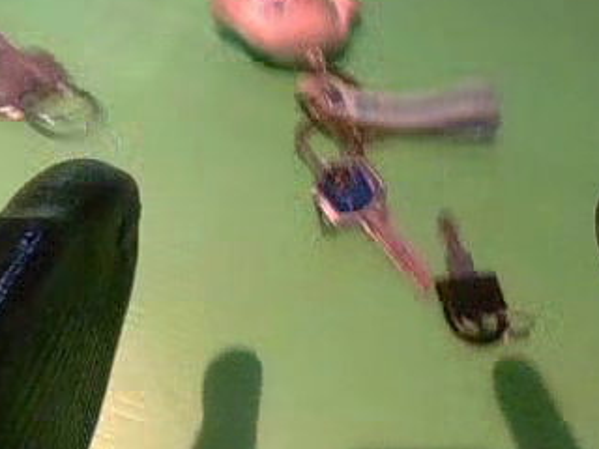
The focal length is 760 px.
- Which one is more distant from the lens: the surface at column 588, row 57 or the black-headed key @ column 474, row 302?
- the surface at column 588, row 57
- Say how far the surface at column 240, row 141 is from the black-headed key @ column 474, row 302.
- 9.3 centimetres
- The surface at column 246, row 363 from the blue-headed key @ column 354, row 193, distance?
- 6.6 centimetres
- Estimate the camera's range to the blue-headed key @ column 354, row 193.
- 25.0 centimetres
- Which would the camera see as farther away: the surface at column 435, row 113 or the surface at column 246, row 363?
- the surface at column 435, row 113
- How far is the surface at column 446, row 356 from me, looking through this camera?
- 23.5 centimetres
